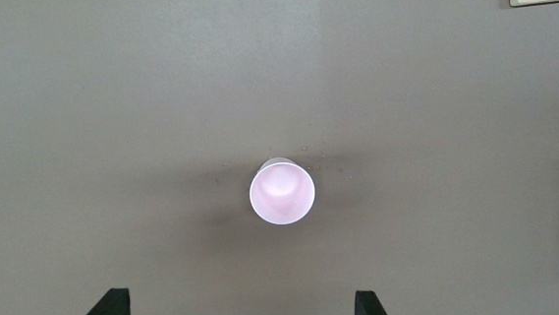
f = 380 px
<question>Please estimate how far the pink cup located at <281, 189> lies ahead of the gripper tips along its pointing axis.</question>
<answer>Around 36.5 cm</answer>
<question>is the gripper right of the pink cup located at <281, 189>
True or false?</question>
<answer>False</answer>
